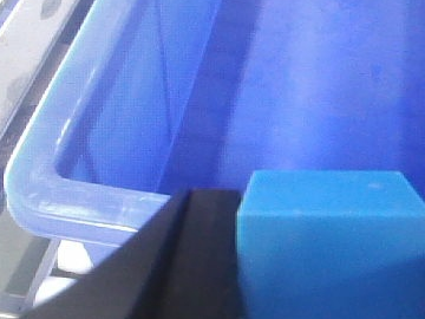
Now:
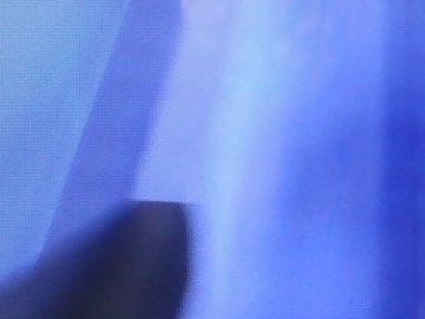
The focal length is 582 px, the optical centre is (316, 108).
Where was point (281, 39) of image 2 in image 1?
[333, 3]
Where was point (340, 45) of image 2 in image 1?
[374, 9]
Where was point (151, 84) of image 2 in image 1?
[247, 26]
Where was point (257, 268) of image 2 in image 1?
[322, 137]
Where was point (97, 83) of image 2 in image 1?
[213, 22]
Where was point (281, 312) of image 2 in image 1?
[338, 162]
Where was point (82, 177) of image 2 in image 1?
[207, 77]
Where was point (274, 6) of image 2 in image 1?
out of view
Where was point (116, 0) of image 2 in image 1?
out of view
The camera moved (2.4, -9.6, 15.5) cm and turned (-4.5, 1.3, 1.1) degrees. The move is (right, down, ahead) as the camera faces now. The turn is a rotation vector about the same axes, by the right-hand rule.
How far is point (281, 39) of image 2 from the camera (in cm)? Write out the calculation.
Same point in image 1: (333, 3)
Lens distortion: small
With the camera's turn undone = (333, 3) rotated by (4.5, -1.3, -1.1) degrees = (317, -45)
Shift in y = -45 - 39 = -84 px
Pixels from centre = -45 - 108 = -153 px
Depth = (focal length · move down - pixels from centre · move ahead) / shift = (582 · (-9.6) - (-153) · 15.5) / (-84) = (-5587.2 - (-2371.5)) / (-84) = -3215.7 / (-84) = 38.3 cm
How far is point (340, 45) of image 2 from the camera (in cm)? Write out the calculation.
Same point in image 1: (374, 9)
Lens distortion: small
With the camera's turn undone = (374, 9) rotated by (4.5, -1.3, -1.1) degrees = (359, -40)
Shift in y = -40 - 45 = -85 px
Pixels from centre = -40 - 108 = -148 px
Depth = (focal length · move down - pixels from centre · move ahead) / shift = (582 · (-9.6) - (-148) · 15.5) / (-85) = (-5587.2 - (-2294)) / (-85) = -3293.2 / (-85) = 38.7 cm
